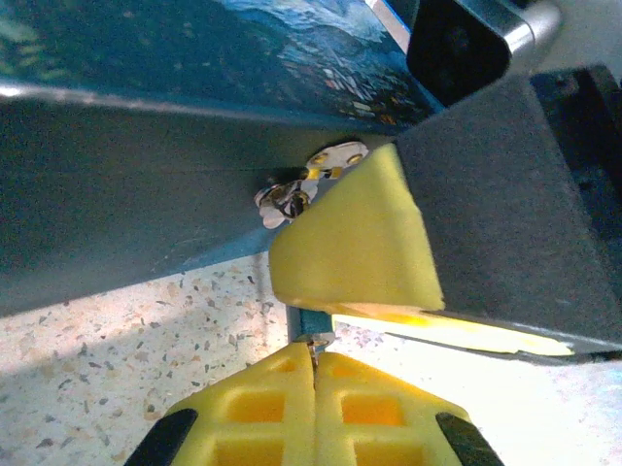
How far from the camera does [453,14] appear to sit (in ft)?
0.406

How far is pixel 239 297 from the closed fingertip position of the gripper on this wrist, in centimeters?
5.2

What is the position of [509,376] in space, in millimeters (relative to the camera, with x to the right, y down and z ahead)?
(117, 84, 220)

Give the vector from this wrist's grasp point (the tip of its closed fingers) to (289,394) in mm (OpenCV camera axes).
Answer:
(-5, -4, -23)

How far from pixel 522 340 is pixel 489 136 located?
0.040m

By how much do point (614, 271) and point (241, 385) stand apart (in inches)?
2.80

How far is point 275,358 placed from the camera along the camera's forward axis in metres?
0.084

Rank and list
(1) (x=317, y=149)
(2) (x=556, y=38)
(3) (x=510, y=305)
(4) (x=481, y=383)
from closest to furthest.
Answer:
(3) (x=510, y=305) → (1) (x=317, y=149) → (2) (x=556, y=38) → (4) (x=481, y=383)

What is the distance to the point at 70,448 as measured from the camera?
8.6 cm

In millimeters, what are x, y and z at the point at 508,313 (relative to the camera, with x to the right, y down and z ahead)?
(33, 13, 63)

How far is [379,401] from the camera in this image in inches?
2.83

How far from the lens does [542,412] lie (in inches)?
8.70

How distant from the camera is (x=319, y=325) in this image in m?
0.098

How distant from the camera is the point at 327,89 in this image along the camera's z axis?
91 mm

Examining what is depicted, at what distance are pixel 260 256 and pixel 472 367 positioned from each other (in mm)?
133

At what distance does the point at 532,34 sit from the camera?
0.361 feet

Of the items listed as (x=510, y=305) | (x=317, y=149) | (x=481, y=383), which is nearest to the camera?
(x=510, y=305)

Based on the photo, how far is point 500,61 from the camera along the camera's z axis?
4.64 inches

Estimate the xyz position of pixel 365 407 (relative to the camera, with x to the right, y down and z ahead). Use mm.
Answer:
(11, 34, 73)

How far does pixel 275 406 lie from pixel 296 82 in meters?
0.068

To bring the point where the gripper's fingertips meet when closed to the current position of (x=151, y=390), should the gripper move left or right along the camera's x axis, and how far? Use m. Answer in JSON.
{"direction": "left", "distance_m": 0.045}

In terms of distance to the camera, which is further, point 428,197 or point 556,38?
point 556,38

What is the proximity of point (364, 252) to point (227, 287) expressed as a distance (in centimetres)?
7.5

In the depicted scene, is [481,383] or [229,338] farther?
[481,383]

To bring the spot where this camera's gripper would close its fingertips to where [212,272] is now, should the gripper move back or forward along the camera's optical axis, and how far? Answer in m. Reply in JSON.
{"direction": "forward", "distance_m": 0.042}

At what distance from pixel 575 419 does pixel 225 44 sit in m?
0.295
